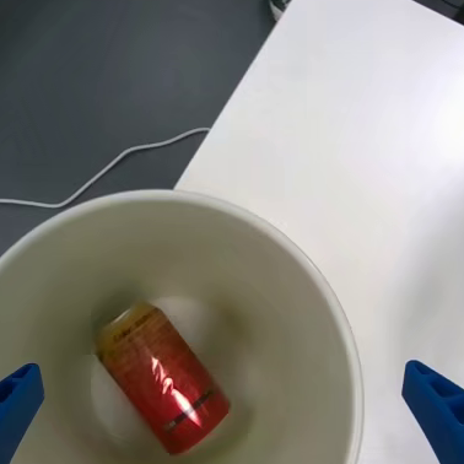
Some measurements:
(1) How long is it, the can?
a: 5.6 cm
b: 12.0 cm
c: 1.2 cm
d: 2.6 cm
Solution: b: 12.0 cm
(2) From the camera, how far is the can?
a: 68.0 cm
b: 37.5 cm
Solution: b: 37.5 cm
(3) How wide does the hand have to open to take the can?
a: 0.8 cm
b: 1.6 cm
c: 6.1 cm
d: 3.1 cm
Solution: c: 6.1 cm
